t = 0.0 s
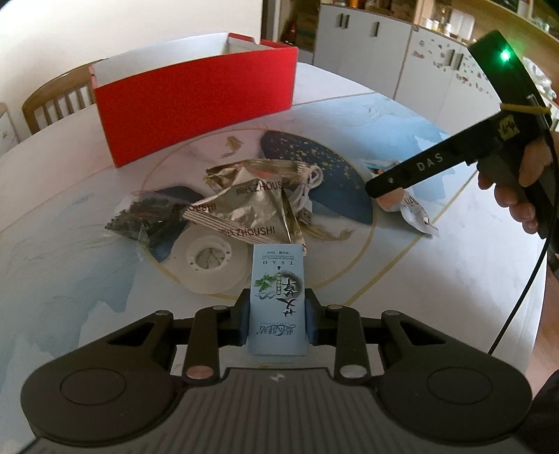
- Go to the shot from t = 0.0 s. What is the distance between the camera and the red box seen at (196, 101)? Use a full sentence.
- The z-distance from the camera to the red box seen at (196, 101) is 28.7 cm.
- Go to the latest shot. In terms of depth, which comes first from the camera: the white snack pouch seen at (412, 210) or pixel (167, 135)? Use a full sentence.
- Between the white snack pouch seen at (412, 210) and pixel (167, 135), the lens is nearest to the white snack pouch seen at (412, 210).
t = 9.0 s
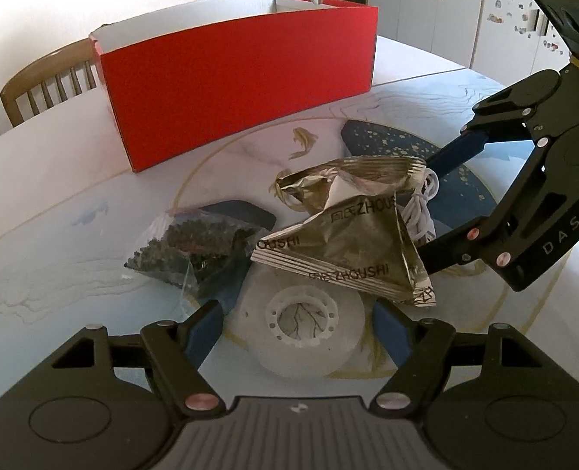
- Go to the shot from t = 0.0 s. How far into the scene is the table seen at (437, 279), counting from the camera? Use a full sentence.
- Seen from the camera, the table seen at (437, 279) lies at a depth of 20.7 cm.
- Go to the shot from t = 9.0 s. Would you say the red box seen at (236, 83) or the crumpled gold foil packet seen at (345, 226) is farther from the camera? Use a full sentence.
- Of the red box seen at (236, 83) and the crumpled gold foil packet seen at (345, 226), the camera is farther from the red box.
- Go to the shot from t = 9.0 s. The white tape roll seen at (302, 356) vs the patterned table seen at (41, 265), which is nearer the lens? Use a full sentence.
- Of the two, the white tape roll seen at (302, 356) and the patterned table seen at (41, 265), the one nearest the camera is the white tape roll.
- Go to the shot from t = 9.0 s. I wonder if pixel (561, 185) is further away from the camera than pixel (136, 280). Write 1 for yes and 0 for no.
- 0
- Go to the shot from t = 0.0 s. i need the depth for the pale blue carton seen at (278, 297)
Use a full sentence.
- The camera sees the pale blue carton seen at (278, 297) at a depth of 14.0 cm.
